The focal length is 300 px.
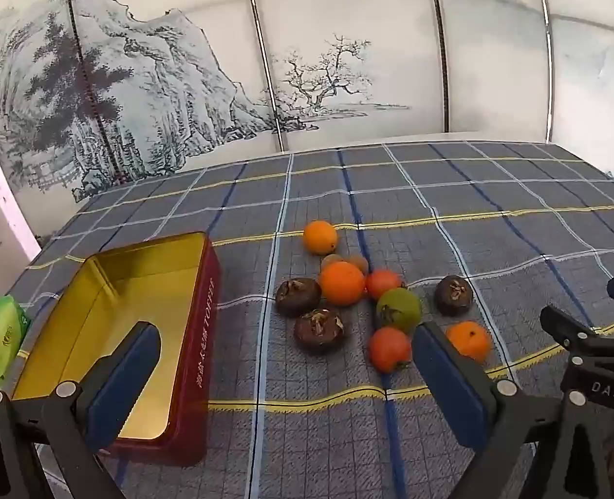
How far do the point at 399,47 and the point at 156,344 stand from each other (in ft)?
2.797

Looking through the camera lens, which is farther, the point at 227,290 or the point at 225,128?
the point at 225,128

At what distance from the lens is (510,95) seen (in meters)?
0.712

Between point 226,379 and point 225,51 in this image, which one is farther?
point 225,51

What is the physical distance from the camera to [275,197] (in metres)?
0.476

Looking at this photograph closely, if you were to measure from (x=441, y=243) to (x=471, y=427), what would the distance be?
0.289 m

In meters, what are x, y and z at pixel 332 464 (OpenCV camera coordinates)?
(0.019, 0.137, 0.155)

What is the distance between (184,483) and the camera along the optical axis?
0.145m

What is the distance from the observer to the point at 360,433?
17.0 cm

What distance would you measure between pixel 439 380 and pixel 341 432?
4.87 inches

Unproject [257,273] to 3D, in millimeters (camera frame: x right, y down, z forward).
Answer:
(-54, 26, 322)

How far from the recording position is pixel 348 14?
593mm

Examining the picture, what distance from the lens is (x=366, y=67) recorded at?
2.236ft

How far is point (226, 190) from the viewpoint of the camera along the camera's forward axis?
1.746 ft

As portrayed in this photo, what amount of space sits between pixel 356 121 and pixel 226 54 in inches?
15.53

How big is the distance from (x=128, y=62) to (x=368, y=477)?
36.19 inches

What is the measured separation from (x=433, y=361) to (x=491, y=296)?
211 mm

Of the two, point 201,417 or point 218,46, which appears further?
point 218,46

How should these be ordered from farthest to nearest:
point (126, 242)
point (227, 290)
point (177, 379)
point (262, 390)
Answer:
1. point (126, 242)
2. point (227, 290)
3. point (262, 390)
4. point (177, 379)

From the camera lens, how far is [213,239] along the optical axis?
0.395 meters

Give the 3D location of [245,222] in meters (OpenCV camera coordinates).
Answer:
(-0.087, -0.038, 0.421)

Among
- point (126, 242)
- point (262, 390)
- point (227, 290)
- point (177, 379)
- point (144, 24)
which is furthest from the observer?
point (144, 24)

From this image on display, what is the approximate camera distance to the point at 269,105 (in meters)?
0.732
